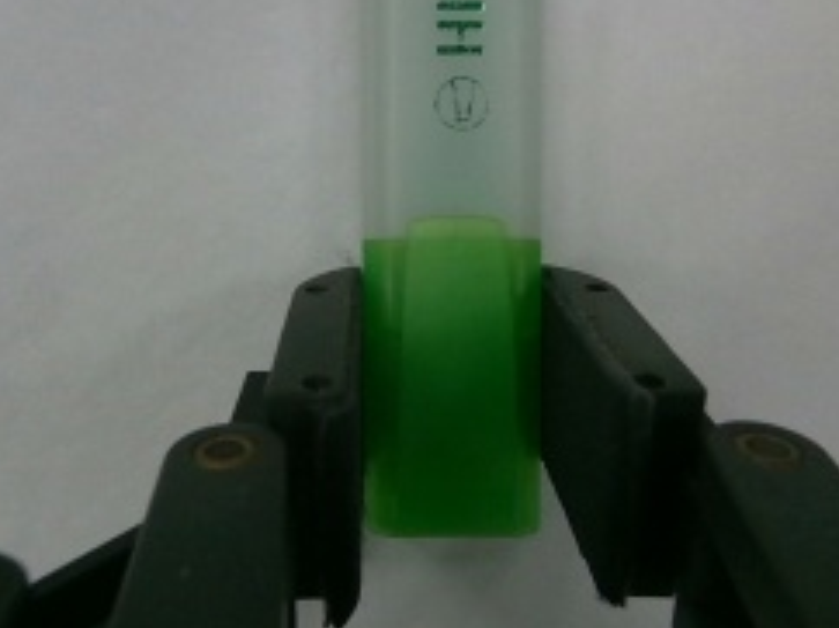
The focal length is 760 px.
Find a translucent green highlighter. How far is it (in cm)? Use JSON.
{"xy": [452, 248], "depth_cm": 8.5}
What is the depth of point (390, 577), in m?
0.110
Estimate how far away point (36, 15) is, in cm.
11.1
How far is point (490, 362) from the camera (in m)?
0.086
